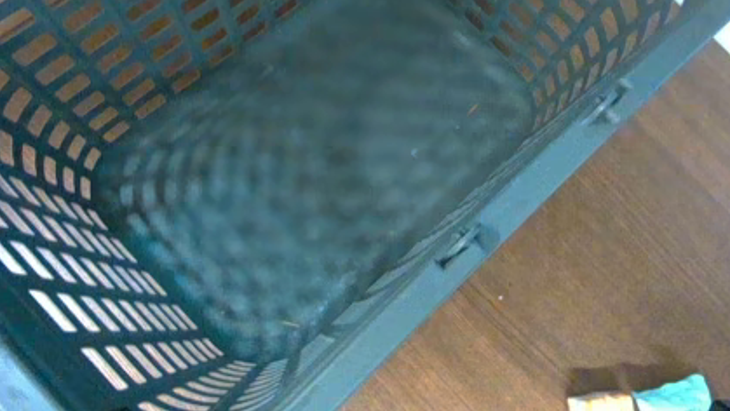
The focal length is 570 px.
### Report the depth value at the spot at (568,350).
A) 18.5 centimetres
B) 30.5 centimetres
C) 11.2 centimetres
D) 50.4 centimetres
D

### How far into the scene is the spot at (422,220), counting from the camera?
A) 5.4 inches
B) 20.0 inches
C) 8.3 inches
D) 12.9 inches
B

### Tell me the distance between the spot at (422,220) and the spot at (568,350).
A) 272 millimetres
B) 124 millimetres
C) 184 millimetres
C

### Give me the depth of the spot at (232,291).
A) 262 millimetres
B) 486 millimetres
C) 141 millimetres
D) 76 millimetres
B

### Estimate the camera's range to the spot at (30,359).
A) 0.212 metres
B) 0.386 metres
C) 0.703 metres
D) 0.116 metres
A

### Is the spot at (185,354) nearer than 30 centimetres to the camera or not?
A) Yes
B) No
B

